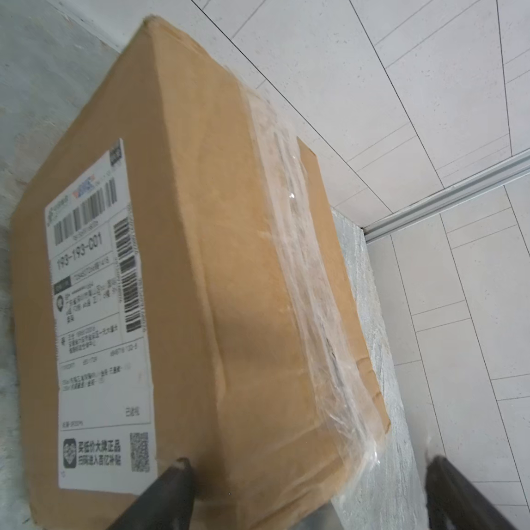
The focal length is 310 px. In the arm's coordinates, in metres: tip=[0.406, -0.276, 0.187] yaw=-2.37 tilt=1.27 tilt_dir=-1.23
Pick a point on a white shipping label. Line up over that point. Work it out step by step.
White shipping label: pixel (104, 370)
Spot straight below the gripper: (276, 477)
Gap right in the picture ≈ -0.038 m
Gap up in the picture ≈ 0.037 m
Picture right, in the arm's axes = (cos(yaw), sin(yaw)) = (cos(-2.37), sin(-2.37)) = (-0.717, -0.697)
Picture up, in the arm's axes = (-sin(yaw), cos(yaw)) = (0.697, -0.717)
Move = gap right × picture right + gap up × picture up = -0.038 × (-0.717, -0.697) + 0.037 × (0.697, -0.717) = (0.053, 0.000) m
Goal = tip + move = (0.406, -0.276) + (0.053, 0.000) = (0.459, -0.276) m
Distance to move = √(0.053² + 0.000²) = 0.053 m
Already lined up (within 0.02 m)? 0.053 ≥ 0.02, so no
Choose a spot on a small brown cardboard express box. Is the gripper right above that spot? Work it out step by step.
Small brown cardboard express box: pixel (190, 339)
Spot straight below the gripper: (276, 477)
Gap right in the picture ≈ -0.036 m
Gap up in the picture ≈ 0.035 m
Picture right, in the arm's axes = (cos(yaw), sin(yaw)) = (cos(-2.37), sin(-2.37)) = (-0.717, -0.697)
Picture up, in the arm's axes = (-sin(yaw), cos(yaw)) = (0.697, -0.717)
Move = gap right × picture right + gap up × picture up = -0.036 × (-0.717, -0.697) + 0.035 × (0.697, -0.717) = (0.050, 0.000) m
Goal = tip + move = (0.406, -0.276) + (0.050, 0.000) = (0.456, -0.276) m
Distance to move = √(0.050² + 0.000²) = 0.050 m
Lined up (within 0.02 m)? 0.050 ≥ 0.02, so no
